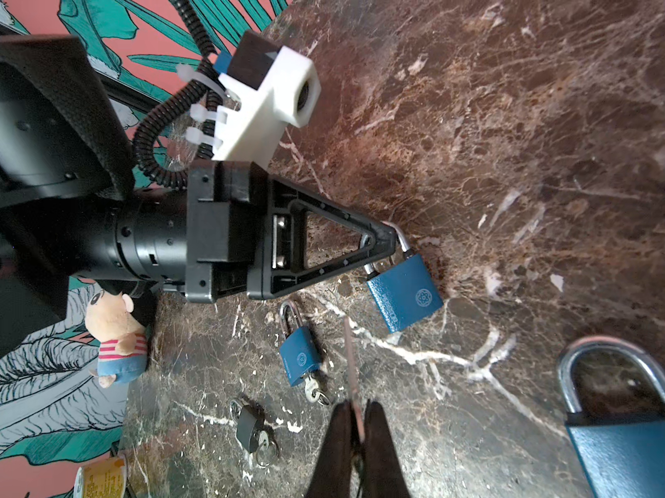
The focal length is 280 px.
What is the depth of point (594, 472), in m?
0.113
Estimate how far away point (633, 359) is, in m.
0.114
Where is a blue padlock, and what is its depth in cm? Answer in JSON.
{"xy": [404, 297], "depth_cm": 17.9}
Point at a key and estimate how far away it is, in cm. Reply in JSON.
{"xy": [350, 357], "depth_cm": 21.1}
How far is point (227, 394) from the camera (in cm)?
33.4
